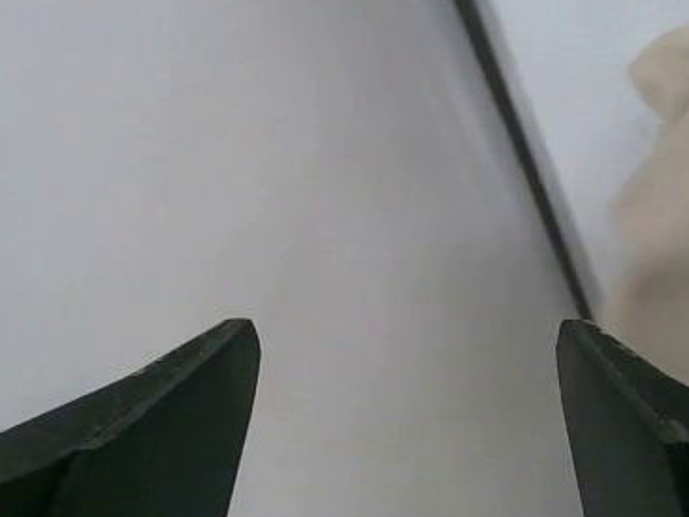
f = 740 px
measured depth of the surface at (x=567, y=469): 300 millimeters
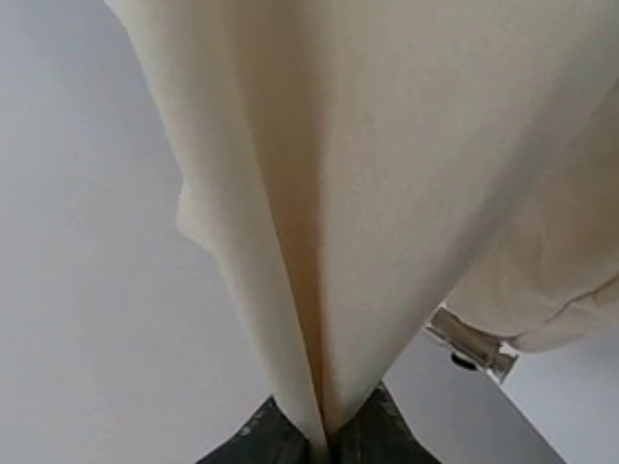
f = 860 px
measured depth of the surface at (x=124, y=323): 320 millimeters
